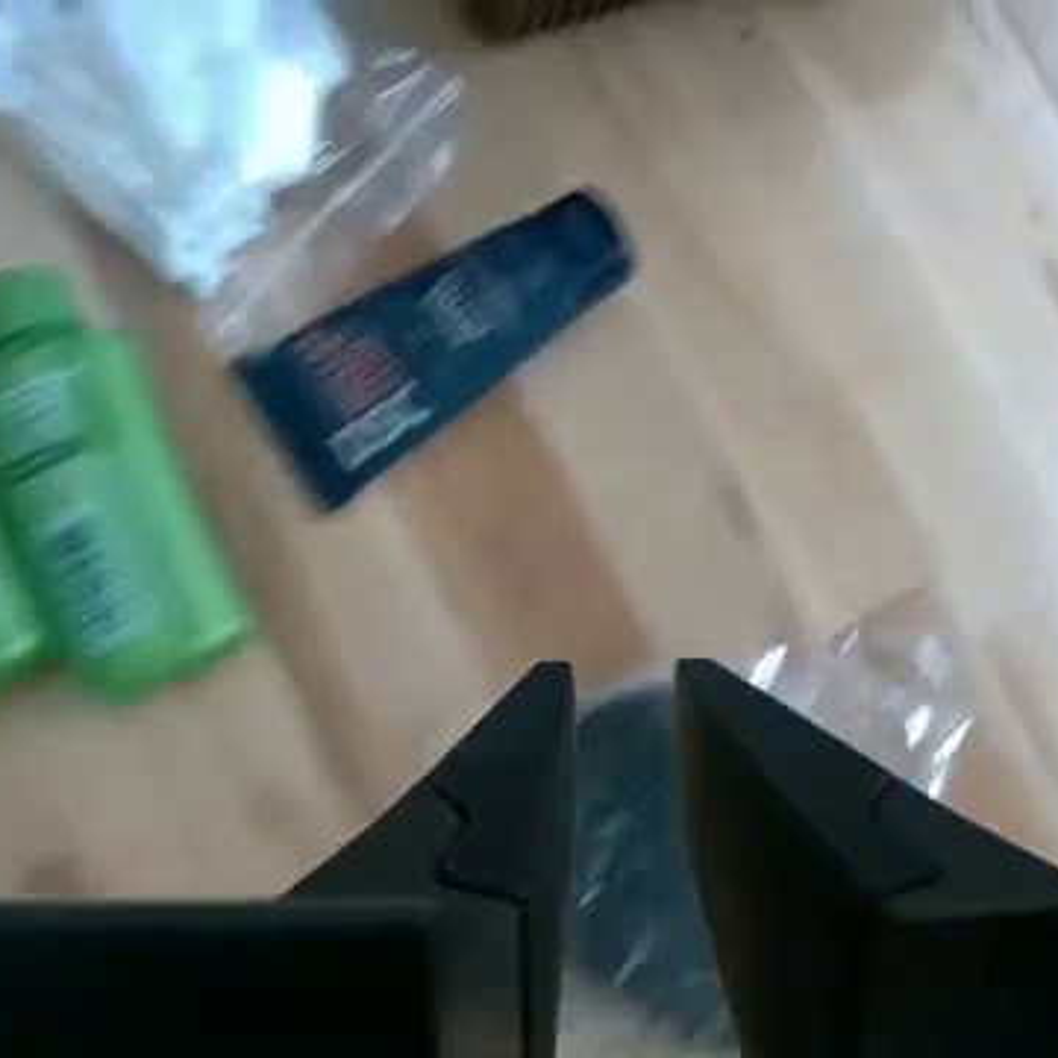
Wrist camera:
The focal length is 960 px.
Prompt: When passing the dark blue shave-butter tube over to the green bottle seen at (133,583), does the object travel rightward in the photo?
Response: no

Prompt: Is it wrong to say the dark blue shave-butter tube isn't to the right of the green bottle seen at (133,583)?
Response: yes

